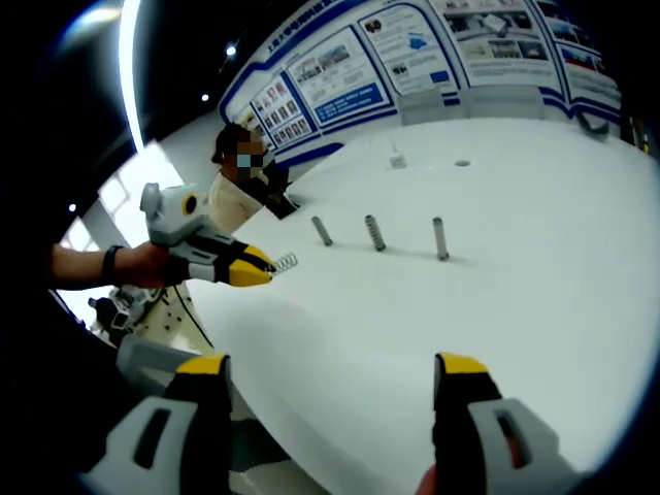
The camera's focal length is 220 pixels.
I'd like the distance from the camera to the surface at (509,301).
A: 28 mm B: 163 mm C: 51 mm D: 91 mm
B
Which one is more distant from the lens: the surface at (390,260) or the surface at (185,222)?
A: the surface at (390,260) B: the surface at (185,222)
A
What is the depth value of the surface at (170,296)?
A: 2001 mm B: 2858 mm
B
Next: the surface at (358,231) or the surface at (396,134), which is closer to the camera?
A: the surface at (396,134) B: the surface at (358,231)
B
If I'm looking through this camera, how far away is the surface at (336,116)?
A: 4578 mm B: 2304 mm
B
